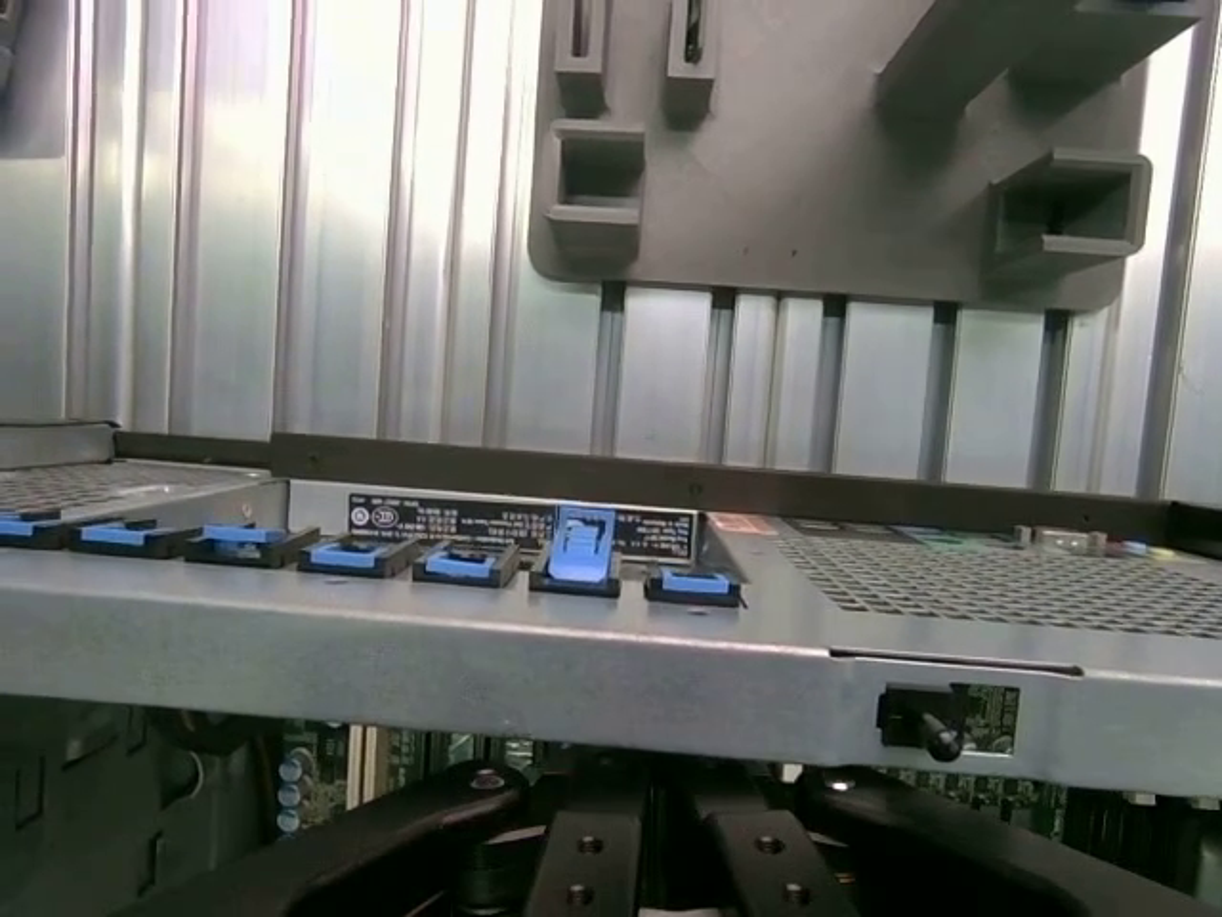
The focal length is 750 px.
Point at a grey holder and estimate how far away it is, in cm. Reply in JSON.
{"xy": [1066, 214], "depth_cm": 25.0}
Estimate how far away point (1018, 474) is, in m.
0.27
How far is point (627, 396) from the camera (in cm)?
27.5
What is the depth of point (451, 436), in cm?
27.7
